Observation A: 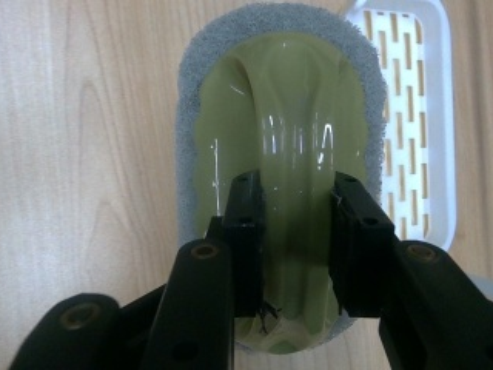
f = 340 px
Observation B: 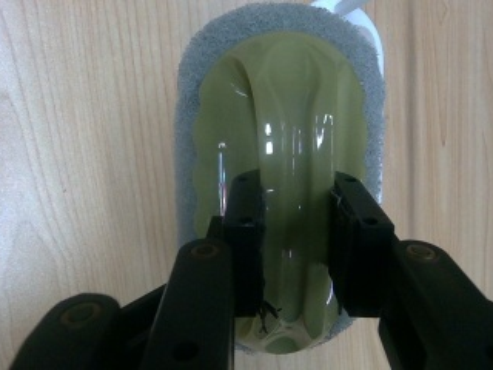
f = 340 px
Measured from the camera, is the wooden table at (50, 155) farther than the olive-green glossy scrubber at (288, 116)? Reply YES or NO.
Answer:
YES
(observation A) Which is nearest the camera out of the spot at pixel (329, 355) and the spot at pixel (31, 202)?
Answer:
spot at pixel (31, 202)
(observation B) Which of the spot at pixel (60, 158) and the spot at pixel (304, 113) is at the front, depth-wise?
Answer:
spot at pixel (304, 113)
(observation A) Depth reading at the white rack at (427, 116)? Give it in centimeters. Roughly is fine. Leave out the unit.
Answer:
20
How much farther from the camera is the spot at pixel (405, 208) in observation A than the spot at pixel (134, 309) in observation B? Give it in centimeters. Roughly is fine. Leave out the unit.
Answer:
13
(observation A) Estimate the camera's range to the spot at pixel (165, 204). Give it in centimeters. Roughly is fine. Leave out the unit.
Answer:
18
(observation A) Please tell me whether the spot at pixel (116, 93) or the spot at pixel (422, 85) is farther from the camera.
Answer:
spot at pixel (422, 85)
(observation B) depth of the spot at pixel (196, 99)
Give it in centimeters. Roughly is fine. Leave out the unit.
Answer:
11
